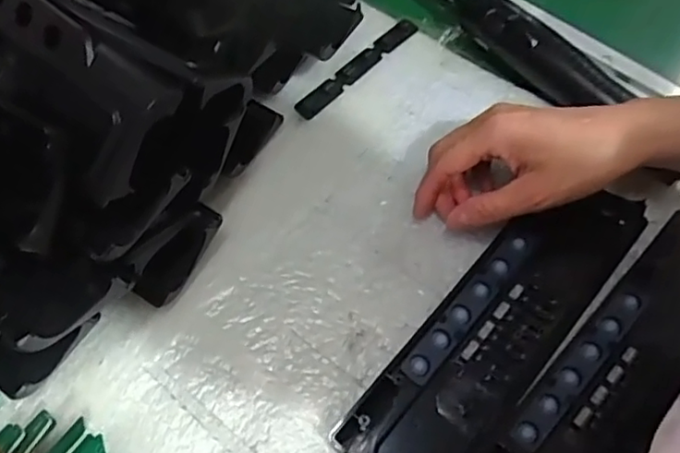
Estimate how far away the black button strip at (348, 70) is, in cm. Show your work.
Endpoints: (299, 114), (412, 23)
Actual size ≈ 11.2 cm
Size in the image = √((412 − 299)² + (114 − 23)²) = 145 px
Focal length ≈ 620 px
Depth = focal length × actual size ÷ size in the image = 620 × 11.2 ÷ 145 = 47.9 cm
